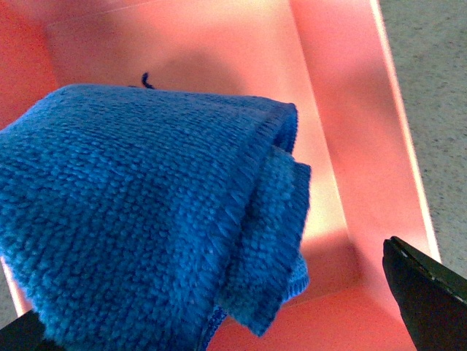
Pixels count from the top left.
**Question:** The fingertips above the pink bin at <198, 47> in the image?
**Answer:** No.

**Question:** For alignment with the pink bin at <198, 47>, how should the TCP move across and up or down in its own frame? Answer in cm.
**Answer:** Left: 3.9 centimeters / up: 4.3 centimeters.

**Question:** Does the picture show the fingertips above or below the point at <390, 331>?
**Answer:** Above.

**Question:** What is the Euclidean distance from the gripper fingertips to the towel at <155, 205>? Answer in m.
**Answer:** 0.042 meters.

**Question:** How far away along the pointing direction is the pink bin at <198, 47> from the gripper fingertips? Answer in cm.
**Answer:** 20.2 centimeters.

